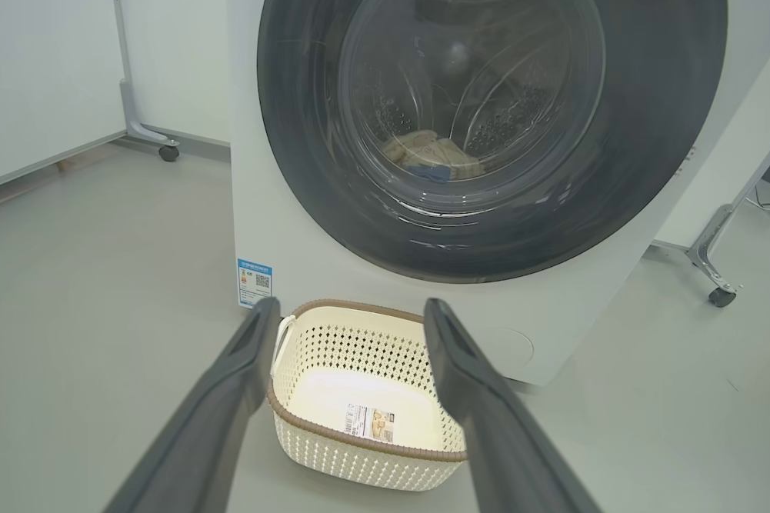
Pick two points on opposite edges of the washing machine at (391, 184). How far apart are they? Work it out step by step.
Physical span ≈ 53.8 cm
Edge pixels: (232, 184), (666, 184)
Span in pixels = 666 - 232 = 434 px
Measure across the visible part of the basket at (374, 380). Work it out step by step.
Physical span ≈ 23.6 cm
Edge pixels: (356, 481), (387, 309)
Span in pixels = √((387 - 356)² + (481 - 309)²) = 175 px
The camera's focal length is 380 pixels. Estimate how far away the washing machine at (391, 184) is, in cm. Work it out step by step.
Depth = focal length × physical span / span in pixels = 380 × 53.8 / 434 = 47.1 cm
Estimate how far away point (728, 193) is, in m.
0.98
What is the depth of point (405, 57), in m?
0.45
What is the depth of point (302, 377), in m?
0.61
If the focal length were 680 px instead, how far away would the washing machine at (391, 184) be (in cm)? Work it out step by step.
Depth = focal length × physical span / span in pixels = 680 × 53.8 / 434 = 84.3 cm
